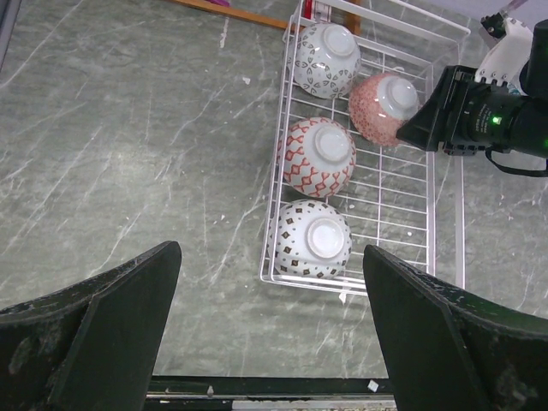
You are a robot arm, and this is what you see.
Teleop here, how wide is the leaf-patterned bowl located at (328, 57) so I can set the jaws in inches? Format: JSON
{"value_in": 3.7}
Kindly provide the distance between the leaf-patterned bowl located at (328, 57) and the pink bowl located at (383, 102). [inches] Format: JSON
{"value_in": 4.0}
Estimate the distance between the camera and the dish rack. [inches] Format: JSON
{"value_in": 21.8}
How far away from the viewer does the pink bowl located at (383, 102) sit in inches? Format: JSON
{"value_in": 19.1}
